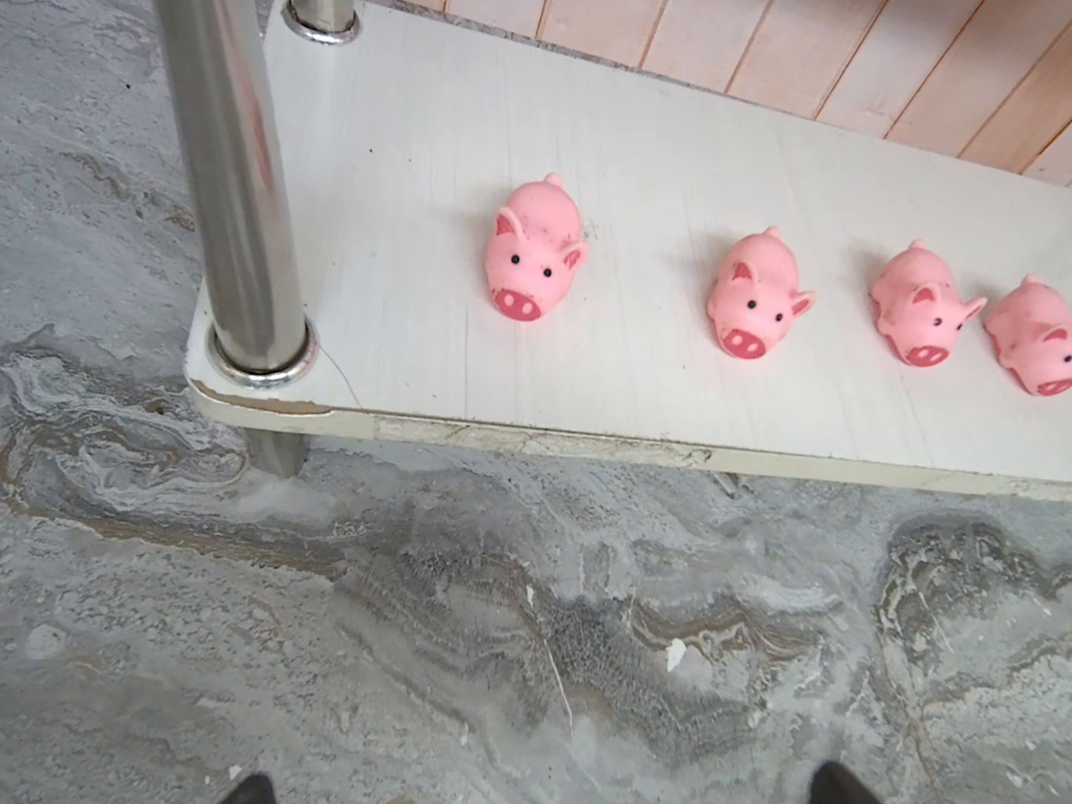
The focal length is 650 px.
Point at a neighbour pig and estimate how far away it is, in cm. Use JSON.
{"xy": [1044, 347], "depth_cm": 27.6}
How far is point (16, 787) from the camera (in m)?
0.18
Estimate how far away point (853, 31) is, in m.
0.45
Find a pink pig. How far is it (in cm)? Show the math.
Position in the image: (533, 253)
Edge pixels: (502, 313), (563, 190)
Size in the image = sqrt((563 - 502)^2 + (313 - 190)^2) = 137 px
Real size ≈ 4.5 cm
Depth = focal length * real size / size in the image = 650 * 4.5 / 137 = 21.4 cm
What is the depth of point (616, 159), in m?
0.28
